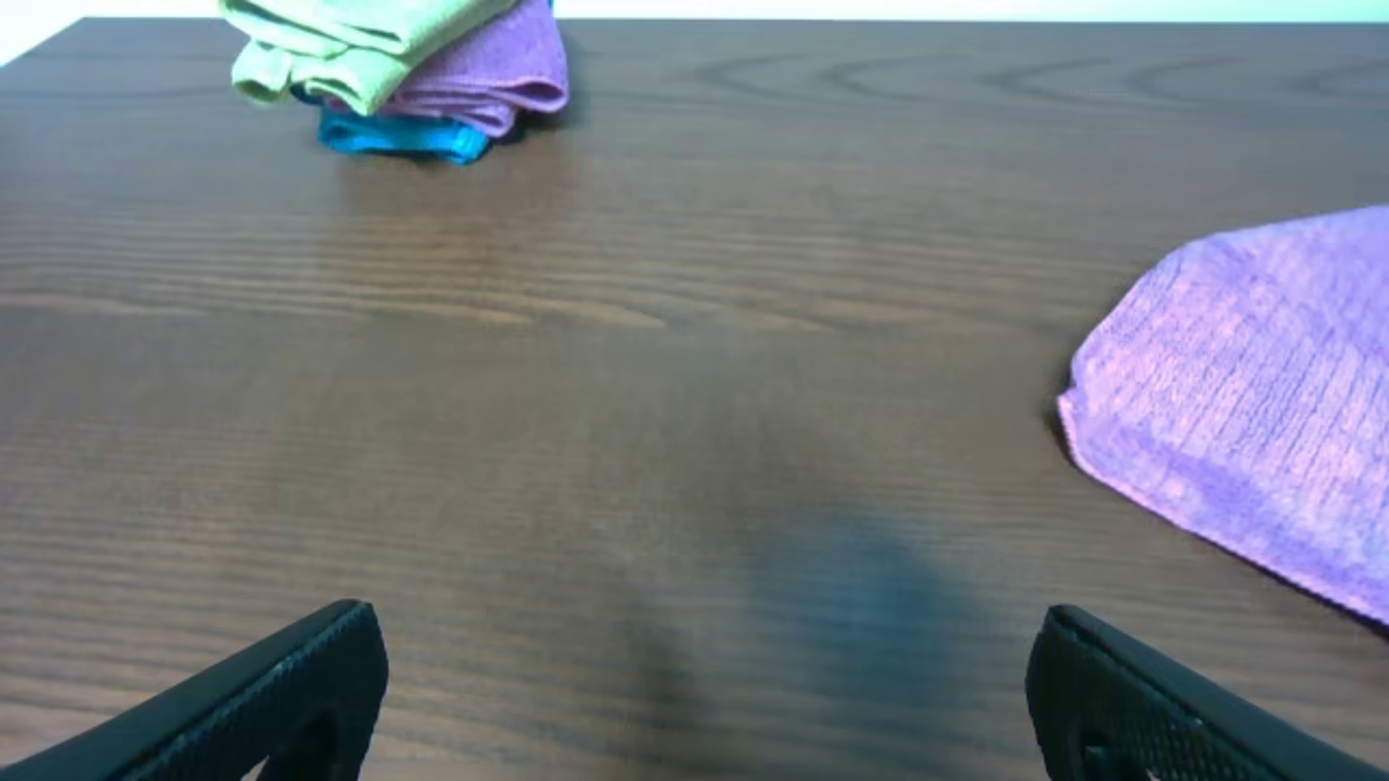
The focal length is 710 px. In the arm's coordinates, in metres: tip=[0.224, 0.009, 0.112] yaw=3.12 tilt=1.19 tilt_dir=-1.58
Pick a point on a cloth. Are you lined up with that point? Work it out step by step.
Cloth: pixel (1227, 398)
Where the gripper would land if lowered straight down: below the image
Error right in the image ≈ 0.203 m
Error up in the image ≈ 0.144 m
Image right, in the arm's axes = (cos(yaw), sin(yaw)) = (cos(3.12), sin(3.12)) = (-1.000, 0.022)
Image up, in the arm's axes = (-sin(yaw), cos(yaw)) = (-0.022, -1.000)
Move = error right × image right + error up × image up = 0.203 × (-1.000, 0.022) + 0.144 × (-0.022, -1.000) = (-0.206, -0.140) m
New position = tip + move = (0.224, 0.009) + (-0.206, -0.140) = (0.018, -0.131) m
Distance to move = √((-0.206)² + (-0.140)²) = 0.249 m
Lined up (within 0.02 m)? 0.249 ≥ 0.02, so no
